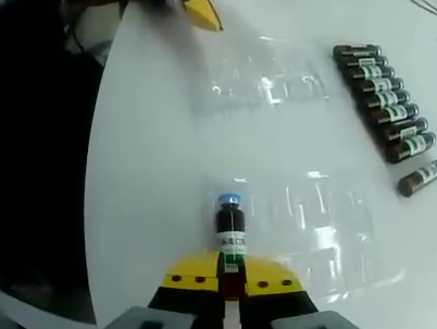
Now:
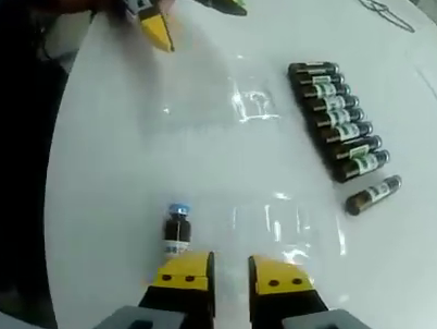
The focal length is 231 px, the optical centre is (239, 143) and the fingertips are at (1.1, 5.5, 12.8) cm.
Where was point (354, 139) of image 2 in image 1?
[403, 121]
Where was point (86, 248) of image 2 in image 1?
[128, 239]
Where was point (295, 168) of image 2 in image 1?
[347, 149]
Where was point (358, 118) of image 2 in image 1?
[404, 100]
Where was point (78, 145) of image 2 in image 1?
[121, 129]
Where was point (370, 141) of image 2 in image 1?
[417, 122]
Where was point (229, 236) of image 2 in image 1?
[284, 223]
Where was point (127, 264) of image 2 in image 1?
[174, 256]
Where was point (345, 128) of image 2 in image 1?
[394, 109]
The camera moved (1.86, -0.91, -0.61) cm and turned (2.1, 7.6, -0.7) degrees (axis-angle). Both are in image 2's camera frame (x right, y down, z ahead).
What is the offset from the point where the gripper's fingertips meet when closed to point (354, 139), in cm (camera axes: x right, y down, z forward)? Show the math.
Match in image 1: (403, 121)
Lens distortion: too large to triangulate
Estimated depth ≈ 20.4 cm
Right of the camera ≈ 11.2 cm
Down from the camera ≈ -0.3 cm
Offset = (right, down, depth) − fingertips = (11.2, -0.3, 20.4) − (1.1, 5.5, 12.8) = (10.1, -5.8, 7.6) cm
Between the fingers? no
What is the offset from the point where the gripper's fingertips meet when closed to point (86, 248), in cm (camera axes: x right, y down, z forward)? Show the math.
Match in image 1: (128, 239)
Lens distortion: too large to triangulate
Estimated depth ≈ 13.7 cm
Right of the camera ≈ -11.9 cm
Down from the camera ≈ 8.2 cm
Offset = (right, down, depth) − fingertips = (-11.9, 8.2, 13.7) − (1.1, 5.5, 12.8) = (-13.0, 2.7, 0.9) cm
Between the fingers? no
